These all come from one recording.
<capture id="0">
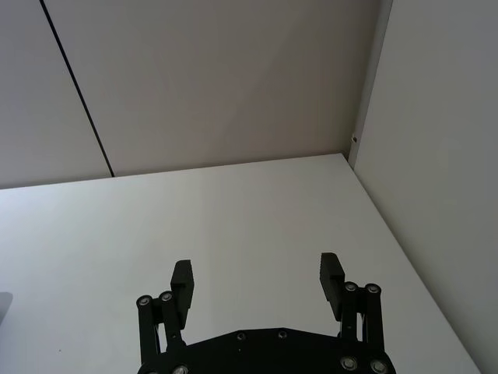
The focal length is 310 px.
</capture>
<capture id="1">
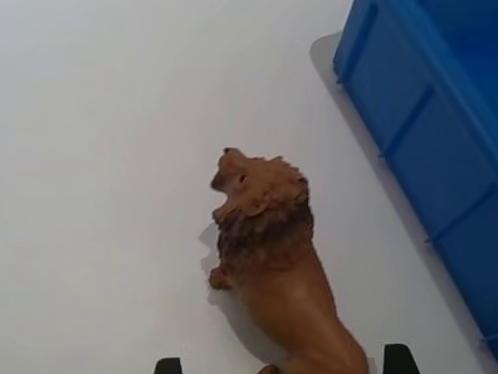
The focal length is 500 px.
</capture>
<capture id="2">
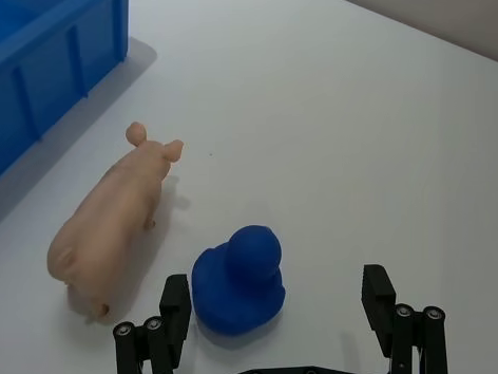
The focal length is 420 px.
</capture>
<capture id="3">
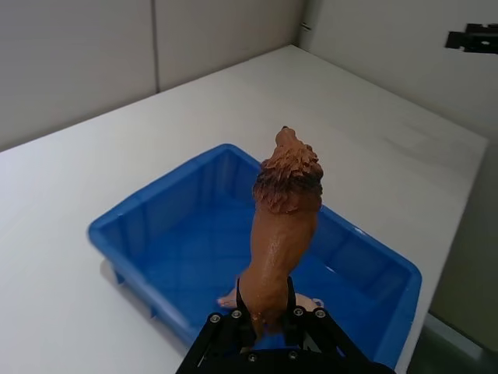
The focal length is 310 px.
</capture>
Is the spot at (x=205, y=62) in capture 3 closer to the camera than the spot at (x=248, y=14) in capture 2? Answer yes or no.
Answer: No.
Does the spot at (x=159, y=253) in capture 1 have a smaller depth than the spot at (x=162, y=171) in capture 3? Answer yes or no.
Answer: Yes.
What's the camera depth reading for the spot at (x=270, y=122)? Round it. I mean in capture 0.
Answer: 51 cm.
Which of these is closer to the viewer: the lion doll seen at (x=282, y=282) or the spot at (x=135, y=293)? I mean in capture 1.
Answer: The lion doll seen at (x=282, y=282).
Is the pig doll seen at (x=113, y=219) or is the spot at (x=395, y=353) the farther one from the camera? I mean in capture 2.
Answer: The pig doll seen at (x=113, y=219).
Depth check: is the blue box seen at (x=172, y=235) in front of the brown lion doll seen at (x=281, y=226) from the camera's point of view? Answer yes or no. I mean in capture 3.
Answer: No.
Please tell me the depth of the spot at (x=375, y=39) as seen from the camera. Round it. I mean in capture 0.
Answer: 42 cm.
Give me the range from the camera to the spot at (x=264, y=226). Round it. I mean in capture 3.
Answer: 16 cm.
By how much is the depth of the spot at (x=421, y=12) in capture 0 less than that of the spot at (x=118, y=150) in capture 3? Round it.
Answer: 8 cm.
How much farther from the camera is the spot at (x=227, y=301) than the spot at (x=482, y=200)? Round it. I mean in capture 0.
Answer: 7 cm.
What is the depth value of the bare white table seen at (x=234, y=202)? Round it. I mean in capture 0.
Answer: 48 cm.
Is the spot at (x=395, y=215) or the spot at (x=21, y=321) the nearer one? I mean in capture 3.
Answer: The spot at (x=21, y=321).
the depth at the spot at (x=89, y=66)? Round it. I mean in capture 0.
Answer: 42 cm.
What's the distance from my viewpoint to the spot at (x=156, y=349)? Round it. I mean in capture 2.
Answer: 14 cm.
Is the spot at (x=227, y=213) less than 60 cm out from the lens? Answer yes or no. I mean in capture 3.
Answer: Yes.
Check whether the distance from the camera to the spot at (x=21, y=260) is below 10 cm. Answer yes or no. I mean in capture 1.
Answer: No.
